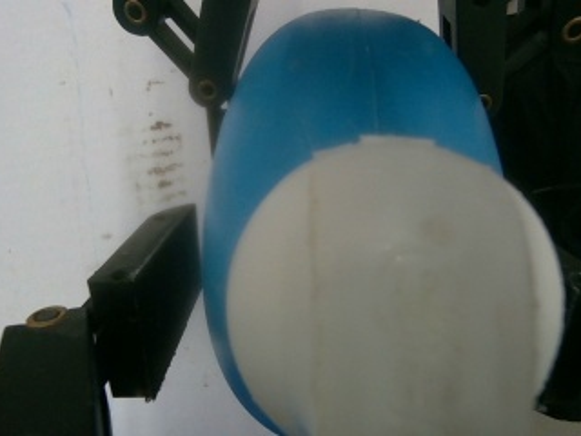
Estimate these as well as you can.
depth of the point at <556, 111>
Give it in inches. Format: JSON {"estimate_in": 15.7}
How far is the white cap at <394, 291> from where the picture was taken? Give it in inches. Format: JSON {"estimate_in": 2.1}
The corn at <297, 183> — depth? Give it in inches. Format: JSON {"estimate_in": null}
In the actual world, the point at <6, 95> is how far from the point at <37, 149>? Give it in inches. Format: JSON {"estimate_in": 2.0}
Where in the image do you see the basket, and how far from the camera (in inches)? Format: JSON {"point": null, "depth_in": null}
